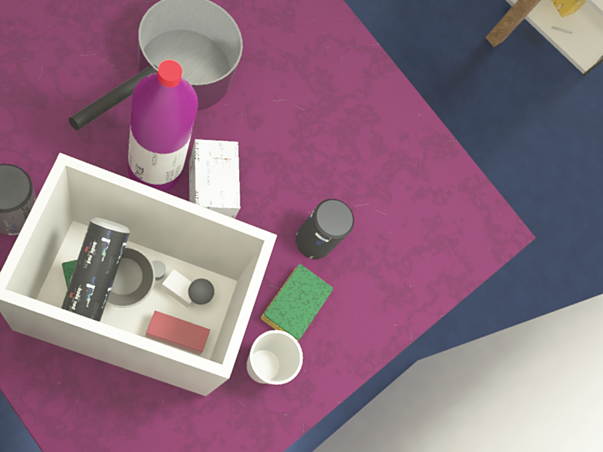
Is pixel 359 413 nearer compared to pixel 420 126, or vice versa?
pixel 420 126

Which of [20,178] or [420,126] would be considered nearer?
[20,178]

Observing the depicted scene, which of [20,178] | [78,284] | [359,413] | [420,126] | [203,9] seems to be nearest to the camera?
[78,284]

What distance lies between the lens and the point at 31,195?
0.986 metres

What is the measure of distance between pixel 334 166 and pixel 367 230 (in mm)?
129

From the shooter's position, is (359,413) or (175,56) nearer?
(175,56)

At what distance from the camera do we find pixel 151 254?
110.7 centimetres

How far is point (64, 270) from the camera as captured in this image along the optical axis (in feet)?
3.414

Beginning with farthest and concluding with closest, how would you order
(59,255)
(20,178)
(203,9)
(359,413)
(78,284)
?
(359,413)
(203,9)
(59,255)
(20,178)
(78,284)

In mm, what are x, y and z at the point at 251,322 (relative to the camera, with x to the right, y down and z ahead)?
(-80, 154, 1116)

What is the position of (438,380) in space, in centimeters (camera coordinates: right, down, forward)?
(30.7, 34.8, 156.8)

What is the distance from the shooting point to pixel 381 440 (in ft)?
4.684

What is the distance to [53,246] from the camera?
1.016m

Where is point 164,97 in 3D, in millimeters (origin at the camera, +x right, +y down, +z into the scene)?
(-176, -166, 899)

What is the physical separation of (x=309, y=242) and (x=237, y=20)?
462 mm

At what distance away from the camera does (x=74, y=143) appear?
1.137 metres

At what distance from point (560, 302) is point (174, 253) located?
4.984 ft

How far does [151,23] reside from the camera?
118.6 cm

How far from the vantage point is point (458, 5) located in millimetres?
2498

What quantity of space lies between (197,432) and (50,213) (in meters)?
0.390

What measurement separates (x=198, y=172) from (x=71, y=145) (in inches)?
8.94

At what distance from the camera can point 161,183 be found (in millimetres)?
1108

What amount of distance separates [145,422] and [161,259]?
251 mm
